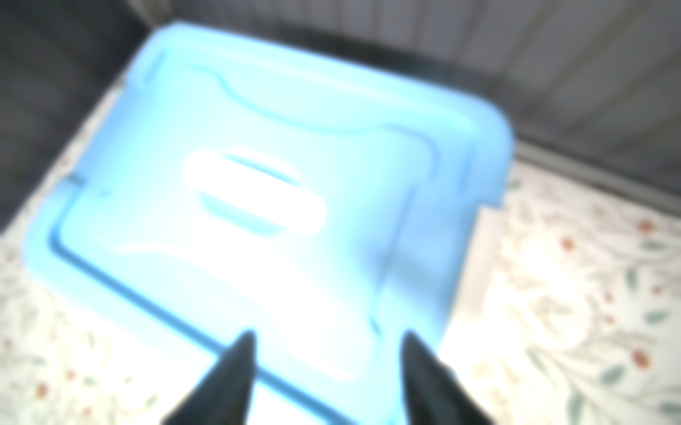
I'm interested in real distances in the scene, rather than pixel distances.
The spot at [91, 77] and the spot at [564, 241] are 834 mm apart.
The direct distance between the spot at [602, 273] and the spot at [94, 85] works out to 878 mm.
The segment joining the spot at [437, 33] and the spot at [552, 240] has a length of 281 mm.
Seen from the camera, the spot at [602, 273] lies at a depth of 283 mm.
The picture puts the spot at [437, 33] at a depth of 289 mm.
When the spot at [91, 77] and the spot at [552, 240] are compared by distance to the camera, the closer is the spot at [552, 240].
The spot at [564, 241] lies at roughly 299 mm from the camera.
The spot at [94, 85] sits 481 mm from the camera.
